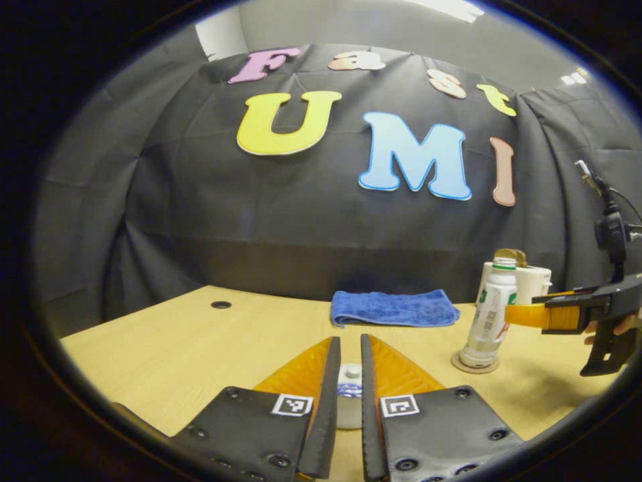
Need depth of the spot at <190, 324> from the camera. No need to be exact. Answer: That's 0.38 meters.
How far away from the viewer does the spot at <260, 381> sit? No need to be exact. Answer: About 0.23 meters from the camera.
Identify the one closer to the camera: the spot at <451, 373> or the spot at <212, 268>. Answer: the spot at <451, 373>
